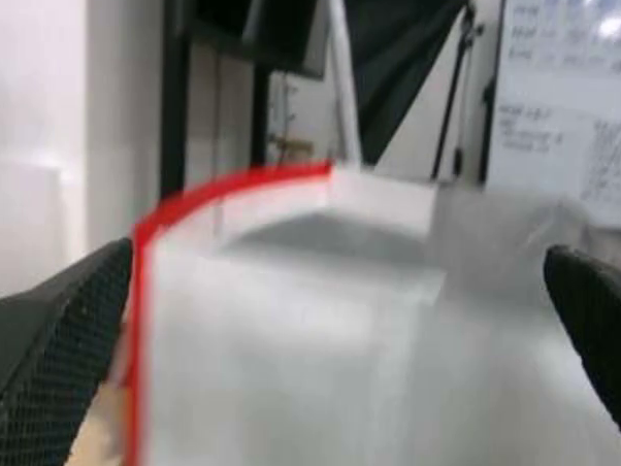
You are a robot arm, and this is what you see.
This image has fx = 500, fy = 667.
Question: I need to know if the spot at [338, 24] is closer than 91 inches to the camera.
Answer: yes

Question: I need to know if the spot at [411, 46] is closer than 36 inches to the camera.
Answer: no

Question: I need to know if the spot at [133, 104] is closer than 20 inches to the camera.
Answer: no

